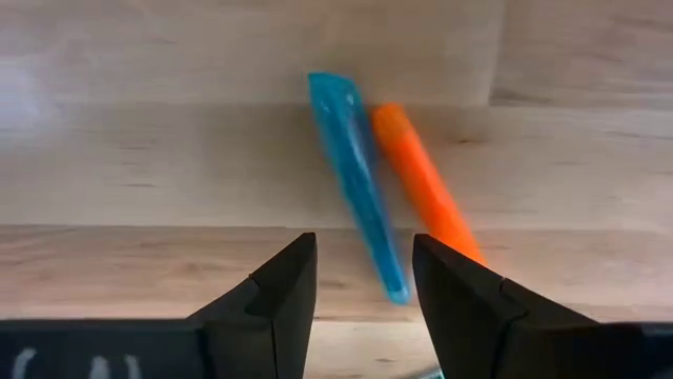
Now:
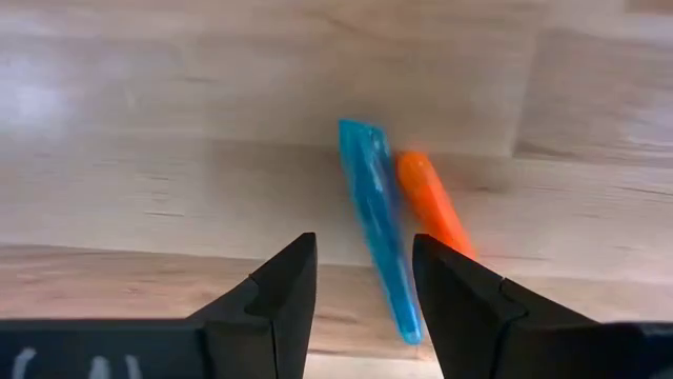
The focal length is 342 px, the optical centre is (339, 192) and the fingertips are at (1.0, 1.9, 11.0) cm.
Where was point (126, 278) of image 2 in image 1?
[110, 254]
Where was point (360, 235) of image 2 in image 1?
[340, 195]
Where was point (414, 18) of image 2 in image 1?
out of view
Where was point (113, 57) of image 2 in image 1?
[71, 20]
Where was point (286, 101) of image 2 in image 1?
[254, 57]
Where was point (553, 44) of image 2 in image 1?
out of view
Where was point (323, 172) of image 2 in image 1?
[297, 130]
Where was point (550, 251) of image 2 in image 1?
[535, 202]
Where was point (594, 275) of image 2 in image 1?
[582, 225]
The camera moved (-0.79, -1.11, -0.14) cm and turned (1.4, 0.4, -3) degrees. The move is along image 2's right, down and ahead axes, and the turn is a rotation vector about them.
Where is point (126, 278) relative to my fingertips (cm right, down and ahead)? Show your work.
Match in image 1: (110, 254)
Lens distortion: small
With the camera's turn undone = (110, 254) rotated by (-1.4, -0.4, 3) degrees = (102, 251)
Shift in y = 251 - 278 = -27 px
Pixels from centre = 251 - 192 = 59 px
Depth = (focal length * move down - pixels from centre * move ahead) / shift = (342 * (-1.11) - 59 * (-0.14)) / (-27) = (-379.62 - (-8.26)) / (-27) = -371.36 / (-27) = 13.8 cm
Right of the camera = (x - centre x) * depth / focal length = (126 - 339) * 13.8 / 342 = -8.6 cm
Down from the camera = (y - centre y) * depth / focal length = (278 - 192) * 13.8 / 342 = 3.5 cm
From the fingertips = (right, down, depth) - fingertips = (-8.6, 3.5, 13.8) - (1.0, 1.9, 11.0) = (-9.6, 1.6, 2.8) cm
Between the fingers? no
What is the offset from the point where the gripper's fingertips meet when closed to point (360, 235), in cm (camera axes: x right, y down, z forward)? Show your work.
Match in image 1: (340, 195)
Lens distortion: small
With the camera's turn undone = (340, 195) rotated by (-1.4, -0.4, 3) degrees = (337, 203)
Shift in y = 203 - 235 = -32 px
Pixels from centre = 203 - 192 = 11 px
Depth = (focal length * move down - pixels from centre * move ahead) / shift = (342 * (-1.11) - 11 * (-0.14)) / (-32) = (-379.62 - (-1.54)) / (-32) = -378.08 / (-32) = 11.8 cm
Right of the camera = (x - centre x) * depth / focal length = (360 - 339) * 11.8 / 342 = 0.7 cm
Down from the camera = (y - centre y) * depth / focal length = (235 - 192) * 11.8 / 342 = 1.5 cm
From the fingertips = (right, down, depth) - fingertips = (0.7, 1.5, 11.8) - (1.0, 1.9, 11.0) = (-0.3, -0.4, 0.8) cm
Between the fingers? maybe
